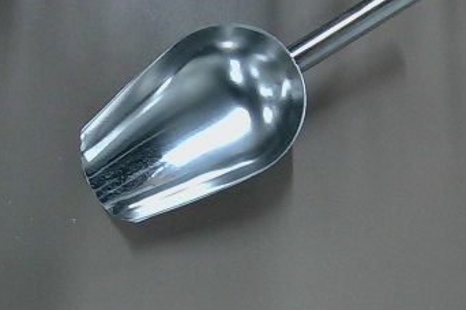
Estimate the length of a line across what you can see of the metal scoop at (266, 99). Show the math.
Real span ≈ 8.4 cm
Edge pixels: (232, 25), (289, 150)
Apparent span = sqrt((289 - 232)^2 + (150 - 25)^2) = 137 px
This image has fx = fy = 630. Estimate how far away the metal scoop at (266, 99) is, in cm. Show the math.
Depth = focal length * real span / apparent span = 630 * 8.4 / 137 = 38.6 cm
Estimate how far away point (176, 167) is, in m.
0.39
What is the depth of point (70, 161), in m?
0.42
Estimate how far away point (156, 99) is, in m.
0.39
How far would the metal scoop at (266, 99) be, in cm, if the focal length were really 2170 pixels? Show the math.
Depth = focal length * real span / apparent span = 2170 * 8.4 / 137 = 133.1 cm
